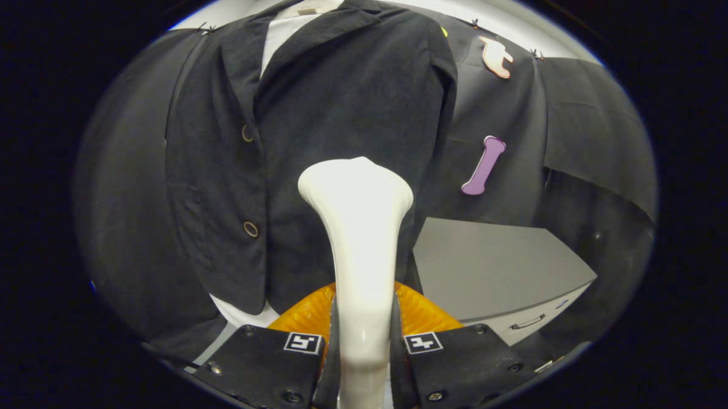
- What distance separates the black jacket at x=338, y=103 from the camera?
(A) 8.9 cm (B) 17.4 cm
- B
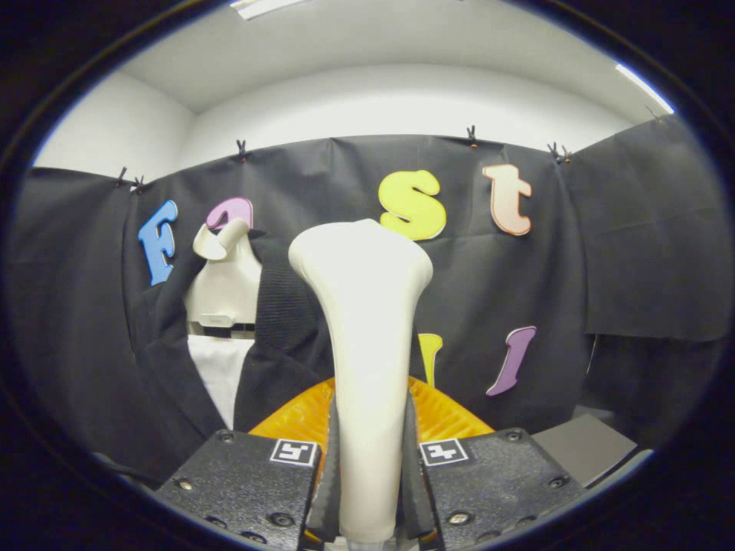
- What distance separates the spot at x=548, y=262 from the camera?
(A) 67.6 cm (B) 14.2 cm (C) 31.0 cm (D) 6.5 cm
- A
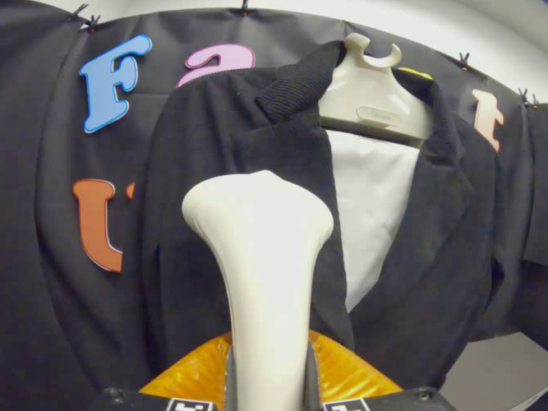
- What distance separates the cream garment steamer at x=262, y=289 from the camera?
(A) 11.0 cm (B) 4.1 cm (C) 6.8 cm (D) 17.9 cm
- A
